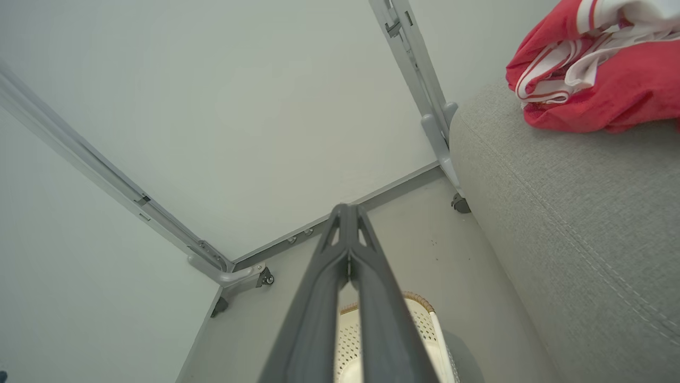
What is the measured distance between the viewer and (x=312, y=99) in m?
0.752

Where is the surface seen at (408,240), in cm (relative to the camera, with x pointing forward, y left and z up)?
(76.5, -20.7, -14.3)

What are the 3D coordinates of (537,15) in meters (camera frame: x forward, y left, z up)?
(0.616, -0.495, 0.437)

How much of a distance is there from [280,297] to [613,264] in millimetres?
875

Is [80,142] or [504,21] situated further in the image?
[80,142]

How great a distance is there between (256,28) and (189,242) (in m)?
0.792

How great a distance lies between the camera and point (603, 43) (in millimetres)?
220

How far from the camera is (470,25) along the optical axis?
63.8 cm

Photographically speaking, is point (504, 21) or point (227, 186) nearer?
point (504, 21)

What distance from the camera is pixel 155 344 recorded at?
734 millimetres

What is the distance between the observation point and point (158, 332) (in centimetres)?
75.3

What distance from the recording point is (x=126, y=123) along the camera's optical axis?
2.600 feet

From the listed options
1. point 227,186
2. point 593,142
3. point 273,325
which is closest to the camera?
point 593,142

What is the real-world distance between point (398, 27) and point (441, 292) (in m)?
0.656

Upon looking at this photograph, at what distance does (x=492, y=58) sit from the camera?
0.676 meters

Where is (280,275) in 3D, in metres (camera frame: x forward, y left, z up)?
(0.993, 0.219, -0.321)

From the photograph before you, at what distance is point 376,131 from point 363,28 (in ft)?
0.912

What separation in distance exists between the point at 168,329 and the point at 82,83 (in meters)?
0.771

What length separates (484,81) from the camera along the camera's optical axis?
0.706 metres

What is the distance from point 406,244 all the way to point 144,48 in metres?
0.901

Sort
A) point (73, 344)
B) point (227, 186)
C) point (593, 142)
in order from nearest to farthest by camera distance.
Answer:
point (593, 142) < point (73, 344) < point (227, 186)

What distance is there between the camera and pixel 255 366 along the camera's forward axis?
728 mm

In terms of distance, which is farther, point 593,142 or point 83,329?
point 83,329
